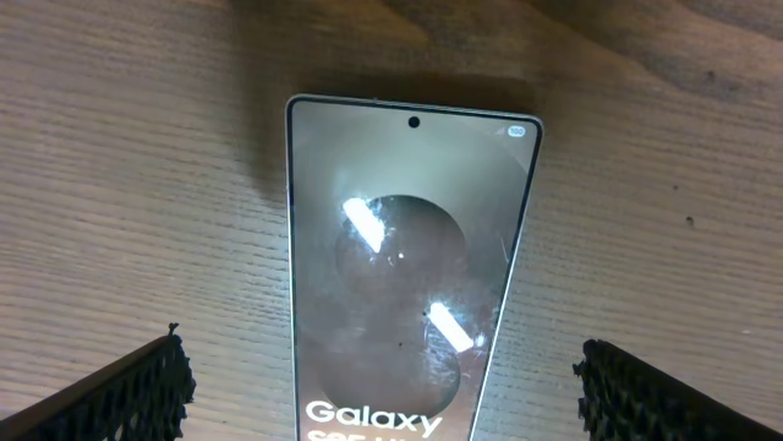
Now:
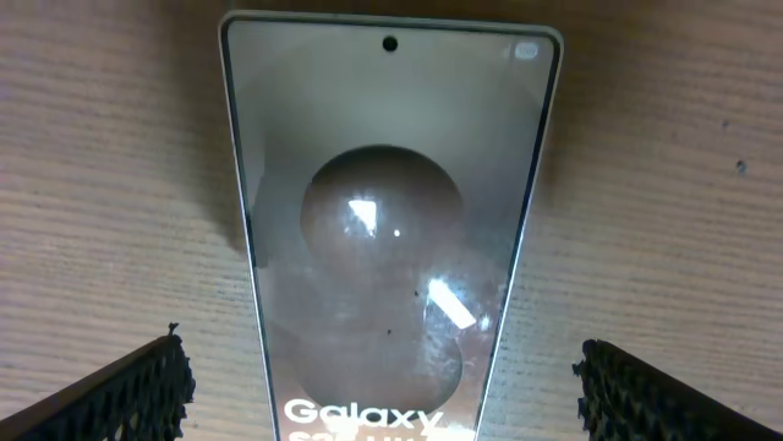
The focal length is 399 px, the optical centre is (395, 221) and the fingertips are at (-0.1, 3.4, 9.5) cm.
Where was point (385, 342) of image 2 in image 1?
[396, 353]
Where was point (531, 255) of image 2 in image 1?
[520, 285]
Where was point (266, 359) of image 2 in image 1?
[295, 365]
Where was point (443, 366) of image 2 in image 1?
[444, 376]
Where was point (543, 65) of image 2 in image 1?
[529, 142]
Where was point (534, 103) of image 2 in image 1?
[521, 170]
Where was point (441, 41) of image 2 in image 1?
[452, 121]
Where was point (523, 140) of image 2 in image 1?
[512, 196]
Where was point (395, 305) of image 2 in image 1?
[407, 322]
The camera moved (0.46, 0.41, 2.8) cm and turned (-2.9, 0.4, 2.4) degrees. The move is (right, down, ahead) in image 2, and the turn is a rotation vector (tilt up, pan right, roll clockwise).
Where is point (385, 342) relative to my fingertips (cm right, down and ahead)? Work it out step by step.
Same point in image 1: (396, 353)
Lens distortion: small
Without the rotation = (396, 353) rotated by (2.9, -0.4, -2.4) degrees = (398, 331)
Shift in x = 398 - 385 = 13 px
Pixels from centre = 398 - 395 = 3 px
Depth = (focal length * move right - pixels from centre * move ahead) / shift = (399 * 0.46 - 3 * 2.8) / 13 = (183.54 - 8.4) / 13 = 175.14 / 13 = 13.5 cm
Right of the camera = (x - centre x) * depth / focal length = (385 - 395) * 13.5 / 399 = -0.3 cm
Down from the camera = (y - centre y) * depth / focal length = (342 - 221) * 13.5 / 399 = 4.1 cm
Offset = (right, down, depth) - fingertips = (-0.3, 4.1, 13.5) - (-0.1, 3.4, 9.5) = (-0.2, 0.7, 4.0) cm
Between the fingers? no
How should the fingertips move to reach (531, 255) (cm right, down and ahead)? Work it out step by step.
Same point in image 1: (520, 285)
Lens distortion: small
Without the rotation = (520, 285) rotated by (2.9, -0.4, -2.4) degrees = (518, 259)
Shift in x = 518 - 531 = -13 px
Pixels from centre = 518 - 395 = 123 px
Depth = (focal length * move right - pixels from centre * move ahead) / shift = (399 * 0.46 - 123 * 2.8) / (-13) = (183.54 - 344.4) / (-13) = -160.86 / (-13) = 12.4 cm
Right of the camera = (x - centre x) * depth / focal length = (531 - 395) * 12.4 / 399 = 4.2 cm
Down from the camera = (y - centre y) * depth / focal length = (255 - 221) * 12.4 / 399 = 1.1 cm
Offset = (right, down, depth) - fingertips = (4.2, 1.1, 12.4) - (-0.1, 3.4, 9.5) = (4.3, -2.3, 2.9) cm
Between the fingers? no
